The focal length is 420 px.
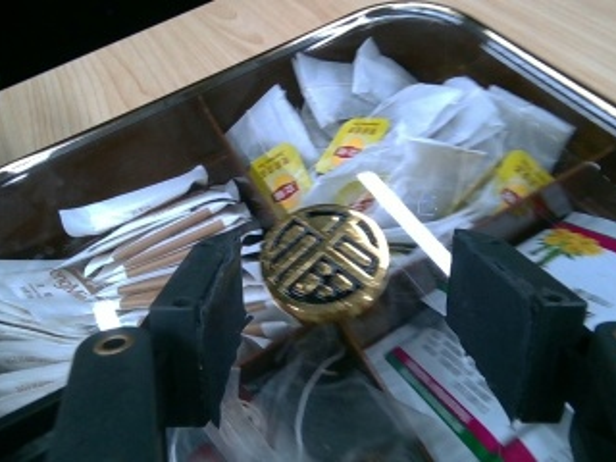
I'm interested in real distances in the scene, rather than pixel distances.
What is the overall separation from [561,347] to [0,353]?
159 mm

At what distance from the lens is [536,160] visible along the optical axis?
0.177m

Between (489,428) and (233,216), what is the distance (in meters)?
0.118

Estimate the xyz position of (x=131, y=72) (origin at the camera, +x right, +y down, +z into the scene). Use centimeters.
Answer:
(-13.5, -12.2, 32.1)

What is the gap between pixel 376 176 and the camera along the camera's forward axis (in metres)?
0.160

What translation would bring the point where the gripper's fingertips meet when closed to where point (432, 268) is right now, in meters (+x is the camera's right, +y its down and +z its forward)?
(0.033, 0.006, 0.031)

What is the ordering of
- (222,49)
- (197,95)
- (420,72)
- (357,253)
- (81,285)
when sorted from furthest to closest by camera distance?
(222,49)
(420,72)
(197,95)
(81,285)
(357,253)

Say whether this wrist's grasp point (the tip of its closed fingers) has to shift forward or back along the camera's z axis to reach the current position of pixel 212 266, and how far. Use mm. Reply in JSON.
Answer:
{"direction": "back", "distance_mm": 28}

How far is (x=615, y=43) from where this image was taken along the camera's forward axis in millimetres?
264

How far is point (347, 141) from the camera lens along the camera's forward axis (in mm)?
185

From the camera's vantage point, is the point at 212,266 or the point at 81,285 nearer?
the point at 212,266

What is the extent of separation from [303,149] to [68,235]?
11.8 centimetres

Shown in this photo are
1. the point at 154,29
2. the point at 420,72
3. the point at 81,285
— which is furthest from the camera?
the point at 154,29

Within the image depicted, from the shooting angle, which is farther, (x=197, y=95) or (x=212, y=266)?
(x=197, y=95)

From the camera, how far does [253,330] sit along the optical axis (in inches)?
5.09

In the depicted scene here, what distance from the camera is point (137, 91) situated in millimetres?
306

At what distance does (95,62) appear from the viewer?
0.337 meters

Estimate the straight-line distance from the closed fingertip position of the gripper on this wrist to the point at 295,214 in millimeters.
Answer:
17

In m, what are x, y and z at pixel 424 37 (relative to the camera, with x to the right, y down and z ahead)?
(0.058, -0.097, 0.208)

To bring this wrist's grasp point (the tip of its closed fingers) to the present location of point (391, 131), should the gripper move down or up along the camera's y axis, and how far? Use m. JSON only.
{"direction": "up", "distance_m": 0.046}

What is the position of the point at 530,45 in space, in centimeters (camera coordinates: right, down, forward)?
(14.7, -12.3, 27.4)

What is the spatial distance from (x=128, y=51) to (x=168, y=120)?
0.193m

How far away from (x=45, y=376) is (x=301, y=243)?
0.091 metres

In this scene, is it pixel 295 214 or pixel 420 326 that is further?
pixel 420 326

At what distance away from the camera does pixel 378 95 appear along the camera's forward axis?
201mm

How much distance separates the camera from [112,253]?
173mm

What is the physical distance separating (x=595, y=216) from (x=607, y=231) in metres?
0.013
